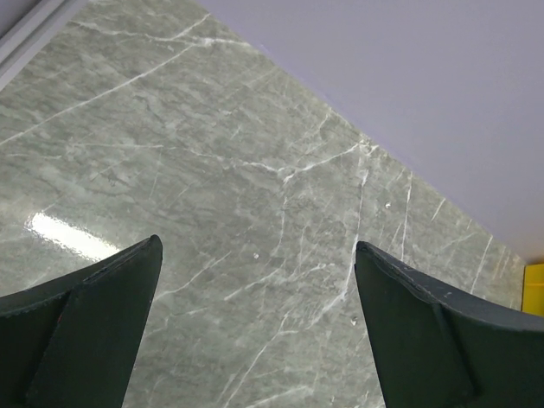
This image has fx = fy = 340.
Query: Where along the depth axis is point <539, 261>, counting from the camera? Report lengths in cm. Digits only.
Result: 69.9
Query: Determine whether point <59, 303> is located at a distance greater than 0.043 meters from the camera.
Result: Yes.
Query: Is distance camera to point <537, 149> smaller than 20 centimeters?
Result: No.
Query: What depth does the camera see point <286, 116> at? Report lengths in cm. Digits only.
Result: 49.9
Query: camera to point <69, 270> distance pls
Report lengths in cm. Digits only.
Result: 33.3
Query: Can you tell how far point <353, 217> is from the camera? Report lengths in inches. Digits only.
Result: 20.4
